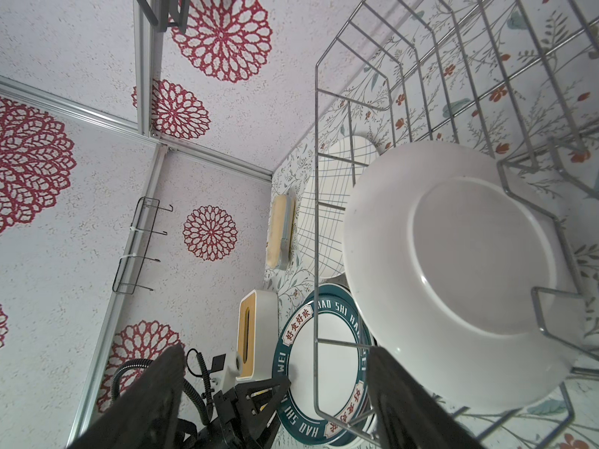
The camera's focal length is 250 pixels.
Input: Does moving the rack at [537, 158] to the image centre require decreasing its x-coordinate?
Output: yes
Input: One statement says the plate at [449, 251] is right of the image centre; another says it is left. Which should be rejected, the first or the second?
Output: the second
